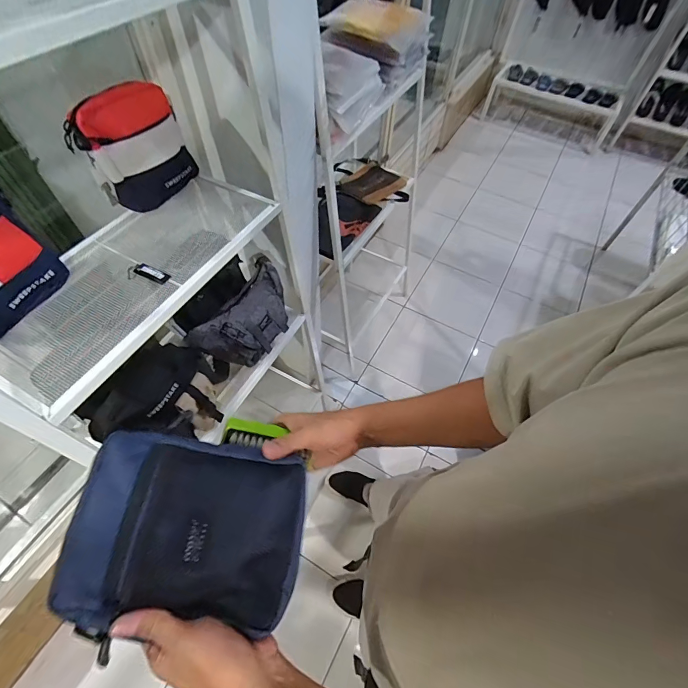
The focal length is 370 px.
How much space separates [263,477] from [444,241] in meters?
2.102

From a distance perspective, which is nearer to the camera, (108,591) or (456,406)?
(108,591)

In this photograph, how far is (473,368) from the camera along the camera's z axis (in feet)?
5.653

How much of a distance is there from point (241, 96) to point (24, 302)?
506 millimetres

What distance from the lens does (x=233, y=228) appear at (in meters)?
0.969

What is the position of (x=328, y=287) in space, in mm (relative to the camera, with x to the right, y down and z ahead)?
(-73, -264, 1714)

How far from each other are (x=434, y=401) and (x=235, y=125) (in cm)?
67.3

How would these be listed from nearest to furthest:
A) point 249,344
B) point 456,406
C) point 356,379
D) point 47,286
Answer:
point 456,406 < point 47,286 < point 249,344 < point 356,379

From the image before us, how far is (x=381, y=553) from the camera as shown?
405mm

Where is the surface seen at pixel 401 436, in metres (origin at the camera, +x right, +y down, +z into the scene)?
(0.071, 0.113, 0.448)

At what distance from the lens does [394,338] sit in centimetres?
170.6

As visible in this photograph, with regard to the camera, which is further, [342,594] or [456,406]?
[342,594]

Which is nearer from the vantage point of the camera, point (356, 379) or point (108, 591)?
point (108, 591)

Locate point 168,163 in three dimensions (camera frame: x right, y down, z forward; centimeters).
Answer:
(-32.7, -33.7, 68.0)

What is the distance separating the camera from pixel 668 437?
0.194 m

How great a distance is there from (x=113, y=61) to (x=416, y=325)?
1407 mm

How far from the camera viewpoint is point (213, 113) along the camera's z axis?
736mm

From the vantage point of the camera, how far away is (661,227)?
162.1cm

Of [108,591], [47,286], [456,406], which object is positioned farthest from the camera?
[47,286]

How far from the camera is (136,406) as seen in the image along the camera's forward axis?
0.663 m

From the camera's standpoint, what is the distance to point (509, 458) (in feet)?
1.012

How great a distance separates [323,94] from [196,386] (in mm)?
647

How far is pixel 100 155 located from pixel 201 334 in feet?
1.214
